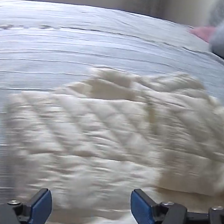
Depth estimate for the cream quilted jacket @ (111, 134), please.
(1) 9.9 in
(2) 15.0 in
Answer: 1
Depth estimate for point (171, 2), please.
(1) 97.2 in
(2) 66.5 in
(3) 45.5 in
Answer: 1
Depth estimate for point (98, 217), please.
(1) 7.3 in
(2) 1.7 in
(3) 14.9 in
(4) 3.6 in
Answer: 1
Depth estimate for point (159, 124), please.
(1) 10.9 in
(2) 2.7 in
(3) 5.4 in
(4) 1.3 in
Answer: 1
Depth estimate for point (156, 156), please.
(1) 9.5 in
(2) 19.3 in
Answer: 1
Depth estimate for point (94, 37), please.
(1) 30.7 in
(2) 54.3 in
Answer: 1
